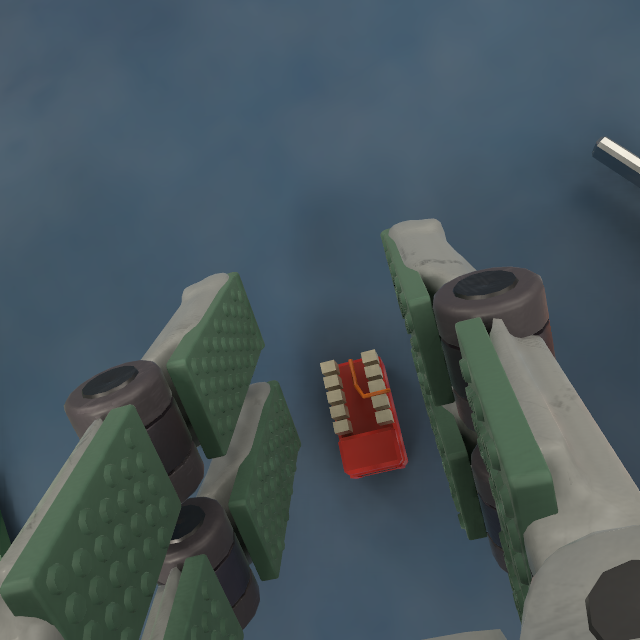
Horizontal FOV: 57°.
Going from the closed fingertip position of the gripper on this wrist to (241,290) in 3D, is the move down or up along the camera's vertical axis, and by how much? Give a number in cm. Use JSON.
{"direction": "up", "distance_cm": 2.0}

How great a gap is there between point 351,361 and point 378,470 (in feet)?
0.104

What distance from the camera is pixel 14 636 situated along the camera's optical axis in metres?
0.057

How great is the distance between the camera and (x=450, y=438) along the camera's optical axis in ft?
0.350

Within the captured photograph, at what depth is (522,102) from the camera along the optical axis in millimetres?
200

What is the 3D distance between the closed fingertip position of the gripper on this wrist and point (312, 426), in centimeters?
6.0

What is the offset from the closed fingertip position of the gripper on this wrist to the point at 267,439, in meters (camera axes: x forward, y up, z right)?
(0.001, -0.013, -0.015)

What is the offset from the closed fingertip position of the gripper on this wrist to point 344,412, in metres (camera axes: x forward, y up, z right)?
(0.034, -0.012, 0.003)

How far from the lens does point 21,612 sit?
5.8 cm

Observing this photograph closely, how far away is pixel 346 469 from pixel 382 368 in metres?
0.031

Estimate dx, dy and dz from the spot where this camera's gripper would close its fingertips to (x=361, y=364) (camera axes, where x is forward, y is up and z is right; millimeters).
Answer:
(44, 0, 8)

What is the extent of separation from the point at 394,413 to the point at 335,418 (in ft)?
0.059

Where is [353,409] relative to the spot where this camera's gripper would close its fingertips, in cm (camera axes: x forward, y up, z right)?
(4.1, -1.3, 0.6)

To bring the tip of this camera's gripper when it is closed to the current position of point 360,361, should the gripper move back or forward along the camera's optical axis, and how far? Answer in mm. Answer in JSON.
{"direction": "forward", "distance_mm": 44}

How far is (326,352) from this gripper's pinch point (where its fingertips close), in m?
0.062

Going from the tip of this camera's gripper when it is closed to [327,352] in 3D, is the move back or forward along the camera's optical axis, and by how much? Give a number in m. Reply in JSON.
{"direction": "forward", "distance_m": 0.062}

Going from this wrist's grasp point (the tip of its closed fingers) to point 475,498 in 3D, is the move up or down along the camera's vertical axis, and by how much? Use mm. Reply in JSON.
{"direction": "down", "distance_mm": 19}

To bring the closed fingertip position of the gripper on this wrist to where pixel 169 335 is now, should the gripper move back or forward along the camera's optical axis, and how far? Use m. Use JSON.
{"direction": "back", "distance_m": 0.021}

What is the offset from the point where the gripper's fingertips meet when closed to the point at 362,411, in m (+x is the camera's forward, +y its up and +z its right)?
(0.040, -0.013, 0.008)

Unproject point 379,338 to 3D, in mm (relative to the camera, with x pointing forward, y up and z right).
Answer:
(188, -6, 19)
